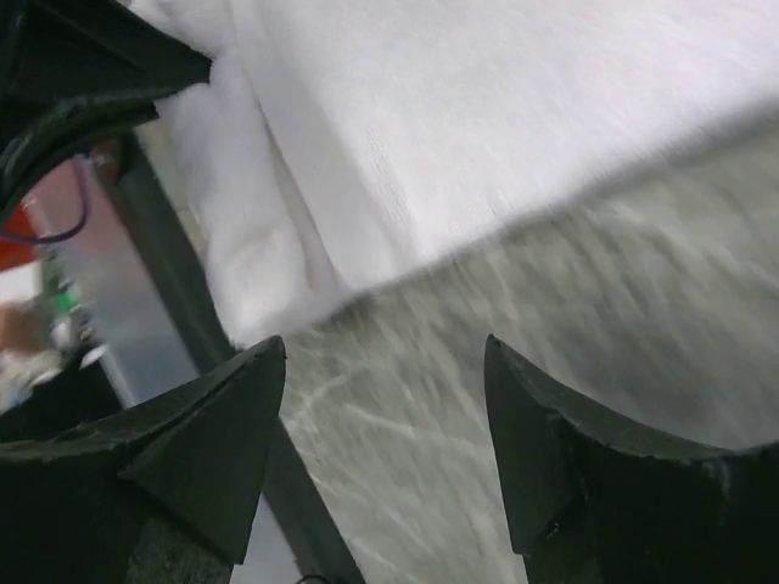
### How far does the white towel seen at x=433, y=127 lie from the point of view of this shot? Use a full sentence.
Relative to the camera, the white towel seen at x=433, y=127 sits at a depth of 7.2 inches.

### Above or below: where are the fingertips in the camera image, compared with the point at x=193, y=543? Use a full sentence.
The fingertips appear above the point at x=193, y=543 in the camera image.

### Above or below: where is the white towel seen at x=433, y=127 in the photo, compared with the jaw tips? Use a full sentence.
In the photo, the white towel seen at x=433, y=127 is above the jaw tips.

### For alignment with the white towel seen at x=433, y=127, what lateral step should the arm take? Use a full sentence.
The lateral shift required before the jaws line up with the white towel seen at x=433, y=127 is 0.7 inches right.

